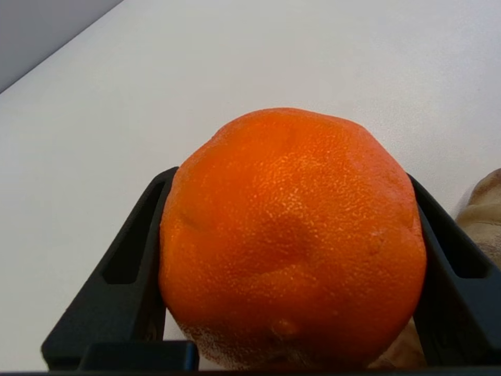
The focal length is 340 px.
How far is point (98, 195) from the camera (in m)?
0.158
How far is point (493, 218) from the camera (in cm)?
11.4
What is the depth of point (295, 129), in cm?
7.6
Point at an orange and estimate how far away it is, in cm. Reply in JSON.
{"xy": [293, 256], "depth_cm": 6.6}
